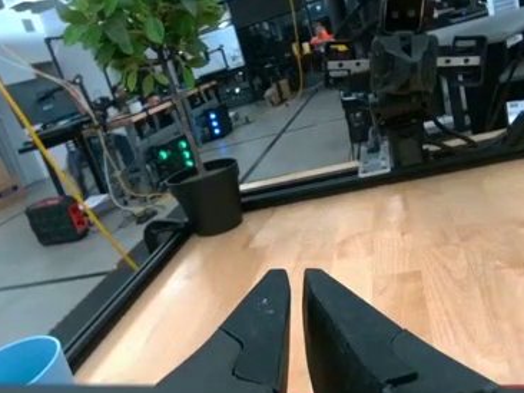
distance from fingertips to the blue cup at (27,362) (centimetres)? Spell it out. Twenty-nine centimetres.
